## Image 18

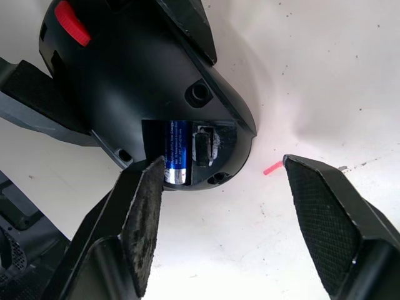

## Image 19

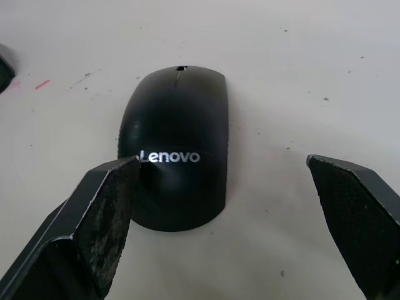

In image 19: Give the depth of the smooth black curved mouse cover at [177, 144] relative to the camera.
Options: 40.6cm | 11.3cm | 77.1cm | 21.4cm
11.3cm
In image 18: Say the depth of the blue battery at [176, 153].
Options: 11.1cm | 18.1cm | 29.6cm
11.1cm
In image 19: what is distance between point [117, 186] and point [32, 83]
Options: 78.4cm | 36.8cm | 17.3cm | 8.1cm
17.3cm
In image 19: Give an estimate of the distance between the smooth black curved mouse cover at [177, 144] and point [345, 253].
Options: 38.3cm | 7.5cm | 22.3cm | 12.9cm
7.5cm
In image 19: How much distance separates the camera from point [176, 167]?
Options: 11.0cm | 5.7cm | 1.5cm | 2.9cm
11.0cm
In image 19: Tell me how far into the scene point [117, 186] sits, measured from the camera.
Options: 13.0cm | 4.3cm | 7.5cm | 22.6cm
7.5cm
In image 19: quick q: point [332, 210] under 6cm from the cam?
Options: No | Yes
No
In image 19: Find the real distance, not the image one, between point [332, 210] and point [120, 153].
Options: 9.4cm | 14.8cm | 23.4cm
9.4cm
